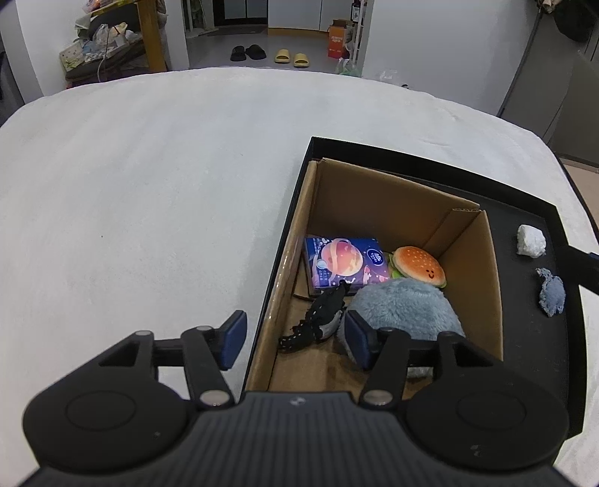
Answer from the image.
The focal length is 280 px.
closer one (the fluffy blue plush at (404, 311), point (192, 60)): the fluffy blue plush at (404, 311)
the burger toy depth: 21.8 cm
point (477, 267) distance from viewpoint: 18.4 cm
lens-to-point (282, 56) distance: 152.8 cm
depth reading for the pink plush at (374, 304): not in the image
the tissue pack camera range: 22.4 cm
